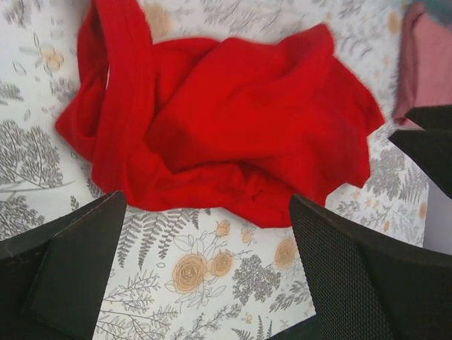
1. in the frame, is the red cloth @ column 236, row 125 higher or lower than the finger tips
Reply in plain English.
In the frame, the red cloth @ column 236, row 125 appears higher than the finger tips.
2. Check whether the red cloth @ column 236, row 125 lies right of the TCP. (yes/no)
Yes
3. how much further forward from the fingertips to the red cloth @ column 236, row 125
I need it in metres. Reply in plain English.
The approach depth from the fingertips to the red cloth @ column 236, row 125 is about 0.101 m.
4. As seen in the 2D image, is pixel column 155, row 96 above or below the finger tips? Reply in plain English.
In the 2D image, pixel column 155, row 96 is above the finger tips.
